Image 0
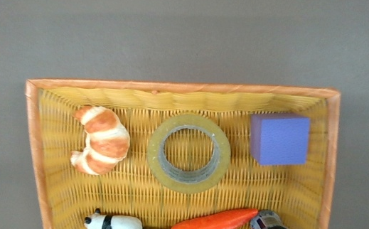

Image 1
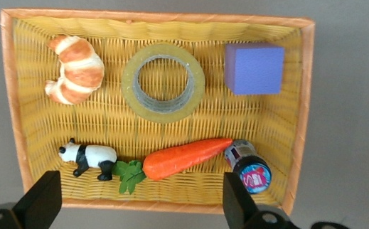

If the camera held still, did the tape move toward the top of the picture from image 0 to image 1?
yes
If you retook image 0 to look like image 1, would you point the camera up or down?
down
